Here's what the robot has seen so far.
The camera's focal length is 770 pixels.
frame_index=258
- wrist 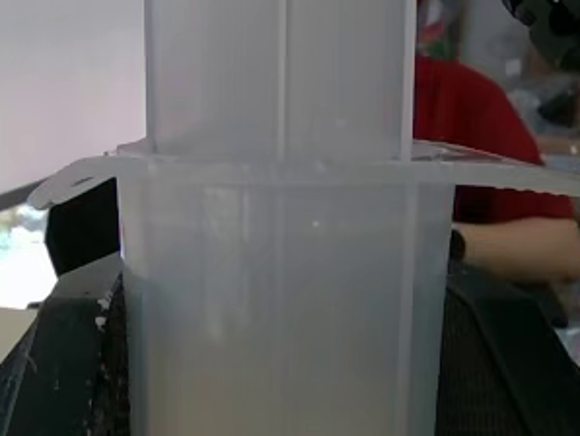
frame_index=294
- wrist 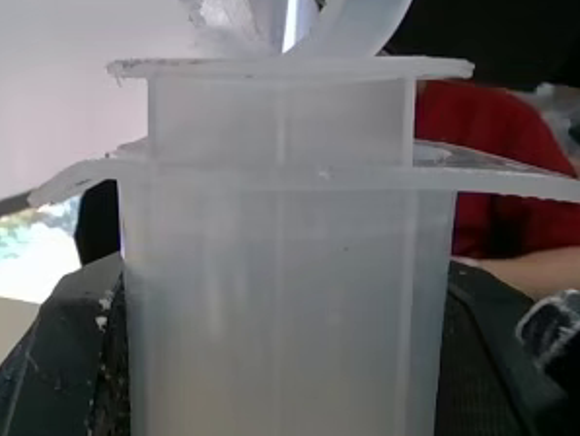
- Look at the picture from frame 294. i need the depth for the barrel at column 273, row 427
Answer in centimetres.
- 8.0 cm
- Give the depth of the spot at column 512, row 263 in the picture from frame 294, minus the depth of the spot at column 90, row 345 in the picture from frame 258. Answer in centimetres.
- 87.1 cm
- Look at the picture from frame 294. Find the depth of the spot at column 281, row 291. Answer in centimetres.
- 7.6 cm
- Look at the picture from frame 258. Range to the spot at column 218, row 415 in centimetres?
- 8.0 cm
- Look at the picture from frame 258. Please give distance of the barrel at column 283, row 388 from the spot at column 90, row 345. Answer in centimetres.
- 2.0 cm
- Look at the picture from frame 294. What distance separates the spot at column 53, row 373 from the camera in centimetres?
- 7.0 cm
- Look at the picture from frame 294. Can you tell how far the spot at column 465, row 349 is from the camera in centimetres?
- 8.0 cm
